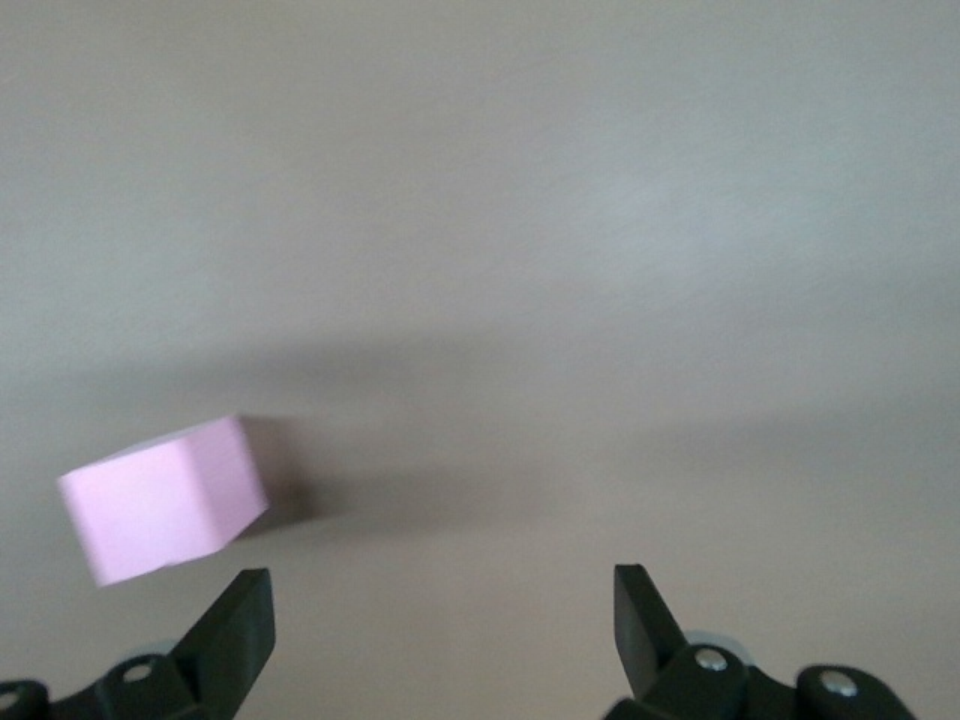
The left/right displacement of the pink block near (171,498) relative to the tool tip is 0.139 metres to the left.
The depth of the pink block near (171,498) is 0.280 metres.
